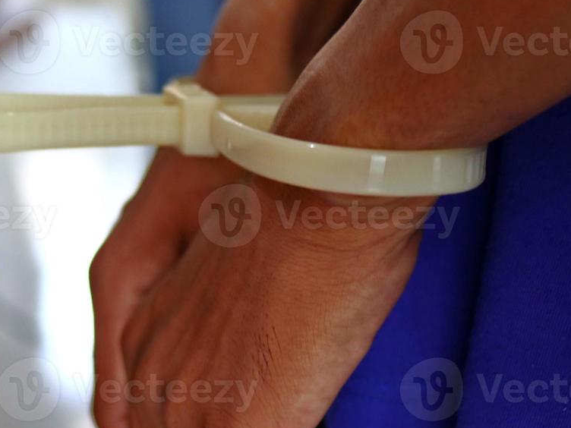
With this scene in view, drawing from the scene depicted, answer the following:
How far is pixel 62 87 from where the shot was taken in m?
3.23

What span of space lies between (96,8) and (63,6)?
18 centimetres

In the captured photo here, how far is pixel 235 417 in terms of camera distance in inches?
14.3

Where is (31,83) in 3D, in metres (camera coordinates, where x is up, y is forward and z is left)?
(0.47, 3.28, 0.92)

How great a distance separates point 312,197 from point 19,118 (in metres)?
0.12

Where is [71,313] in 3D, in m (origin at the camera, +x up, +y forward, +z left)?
(-0.17, 1.55, 0.37)

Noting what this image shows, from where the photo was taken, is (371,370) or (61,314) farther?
(61,314)

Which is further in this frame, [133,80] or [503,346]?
[133,80]

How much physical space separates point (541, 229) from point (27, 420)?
39.6 inches

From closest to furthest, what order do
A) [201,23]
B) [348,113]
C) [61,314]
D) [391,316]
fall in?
[348,113]
[391,316]
[201,23]
[61,314]

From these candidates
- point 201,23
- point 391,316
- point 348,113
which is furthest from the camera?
point 201,23

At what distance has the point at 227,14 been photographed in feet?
1.68

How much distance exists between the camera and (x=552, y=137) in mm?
343

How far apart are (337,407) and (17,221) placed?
5.53 ft

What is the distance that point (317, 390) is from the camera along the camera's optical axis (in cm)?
36

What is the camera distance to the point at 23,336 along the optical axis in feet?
4.72

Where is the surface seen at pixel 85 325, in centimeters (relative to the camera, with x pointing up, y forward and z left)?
(-19, 151, 33)

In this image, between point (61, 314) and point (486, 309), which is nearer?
point (486, 309)

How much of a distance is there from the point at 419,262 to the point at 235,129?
0.10 m

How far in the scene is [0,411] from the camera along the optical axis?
47.7 inches

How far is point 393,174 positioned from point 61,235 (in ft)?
5.61

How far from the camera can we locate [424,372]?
405 mm

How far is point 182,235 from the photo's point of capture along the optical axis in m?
0.47
